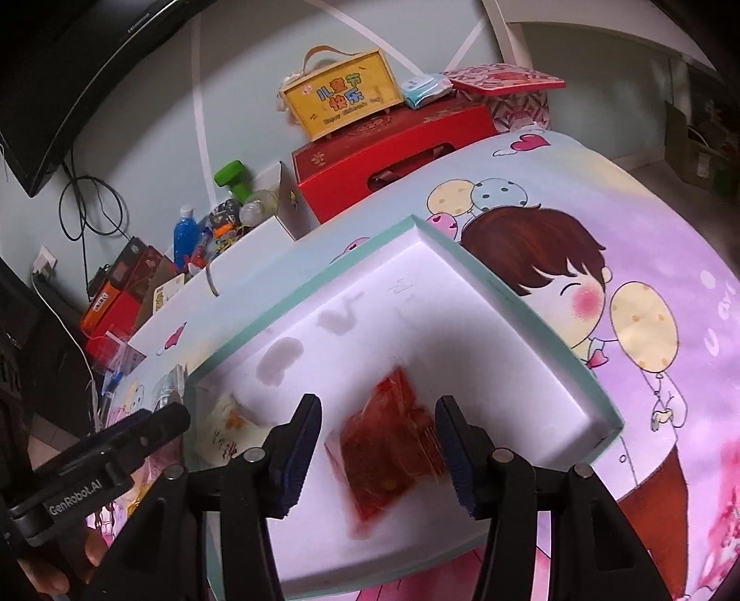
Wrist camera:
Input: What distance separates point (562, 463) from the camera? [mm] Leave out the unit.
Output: 119
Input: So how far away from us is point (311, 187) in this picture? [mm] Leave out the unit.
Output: 371
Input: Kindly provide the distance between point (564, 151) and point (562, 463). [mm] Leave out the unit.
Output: 330
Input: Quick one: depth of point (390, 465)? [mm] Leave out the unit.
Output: 144
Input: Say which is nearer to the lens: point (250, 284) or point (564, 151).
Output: point (564, 151)
